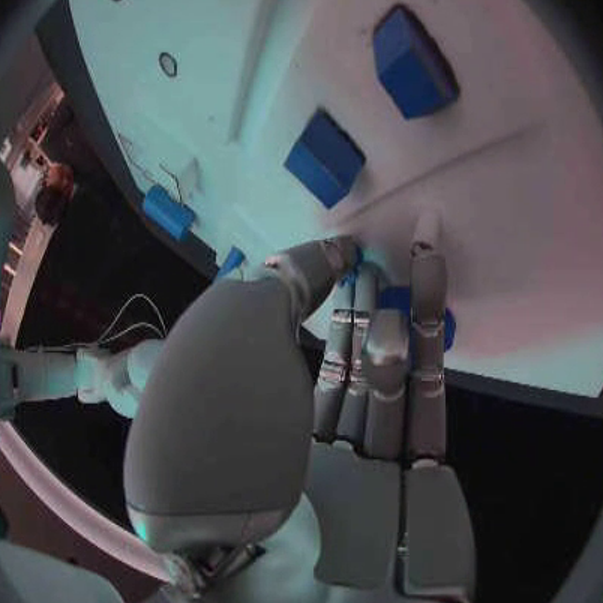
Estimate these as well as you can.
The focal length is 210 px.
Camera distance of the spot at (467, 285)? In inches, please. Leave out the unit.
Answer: 3.4
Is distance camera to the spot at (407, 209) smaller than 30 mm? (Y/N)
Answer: N
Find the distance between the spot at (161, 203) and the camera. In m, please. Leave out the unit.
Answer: 0.186
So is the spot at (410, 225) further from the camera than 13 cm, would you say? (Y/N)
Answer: N
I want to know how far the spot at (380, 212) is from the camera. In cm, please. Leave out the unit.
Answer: 8.6
